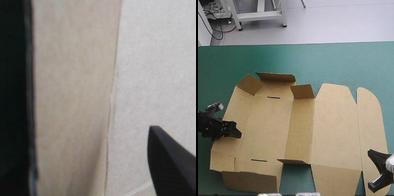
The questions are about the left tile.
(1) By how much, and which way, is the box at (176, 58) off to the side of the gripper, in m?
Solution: 0.057 metres right to line up with the box at (176, 58).
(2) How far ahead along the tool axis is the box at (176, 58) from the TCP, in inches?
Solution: 2.8 inches or so.
